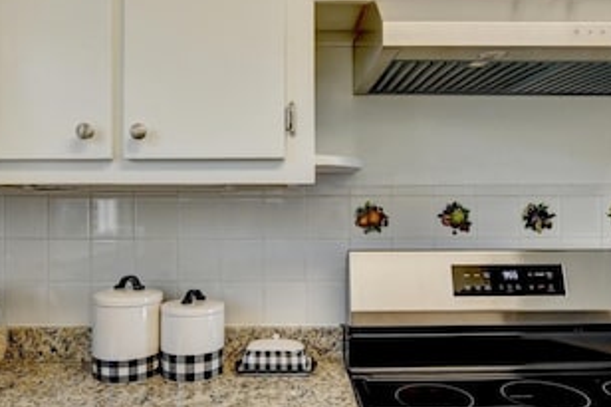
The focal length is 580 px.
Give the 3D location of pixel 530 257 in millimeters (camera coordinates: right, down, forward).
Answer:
(565, 134, 1417)

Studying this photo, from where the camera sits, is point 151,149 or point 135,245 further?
point 135,245

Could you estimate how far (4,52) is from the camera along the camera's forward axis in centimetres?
118

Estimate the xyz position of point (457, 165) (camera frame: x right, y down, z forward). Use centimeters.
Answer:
(41, -10, 152)

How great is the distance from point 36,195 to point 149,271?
0.34 m

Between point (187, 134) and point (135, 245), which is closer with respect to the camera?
point (187, 134)

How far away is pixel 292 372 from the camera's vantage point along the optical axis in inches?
52.8

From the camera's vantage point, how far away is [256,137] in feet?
3.85

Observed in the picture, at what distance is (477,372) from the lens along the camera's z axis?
138 cm

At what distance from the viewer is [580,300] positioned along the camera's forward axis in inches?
54.9

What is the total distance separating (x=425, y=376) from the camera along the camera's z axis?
1.37m

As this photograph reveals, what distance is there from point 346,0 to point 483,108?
531mm

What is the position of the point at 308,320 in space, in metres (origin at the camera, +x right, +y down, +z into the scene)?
(0.01, 0.30, 1.51)

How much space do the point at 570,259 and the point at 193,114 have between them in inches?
38.3

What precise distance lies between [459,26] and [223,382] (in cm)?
89

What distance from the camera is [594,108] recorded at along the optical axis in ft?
4.97

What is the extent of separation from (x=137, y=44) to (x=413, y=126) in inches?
28.3

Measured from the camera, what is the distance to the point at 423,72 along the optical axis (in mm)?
1274

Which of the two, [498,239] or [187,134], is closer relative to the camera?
[187,134]

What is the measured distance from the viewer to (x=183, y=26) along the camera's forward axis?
1.17 metres

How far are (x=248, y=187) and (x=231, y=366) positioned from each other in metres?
0.43
